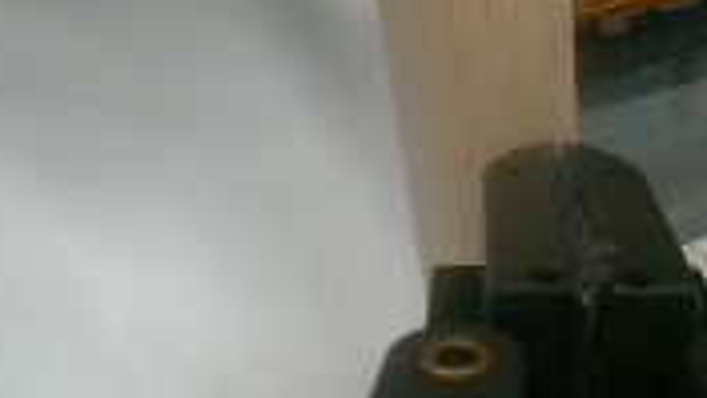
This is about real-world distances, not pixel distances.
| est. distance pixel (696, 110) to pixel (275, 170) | 9 cm |
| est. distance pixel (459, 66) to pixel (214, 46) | 12 cm |
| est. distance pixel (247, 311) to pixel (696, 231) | 8 cm |
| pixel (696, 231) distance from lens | 13 cm |
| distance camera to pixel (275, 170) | 18 cm |
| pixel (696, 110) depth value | 12 cm |
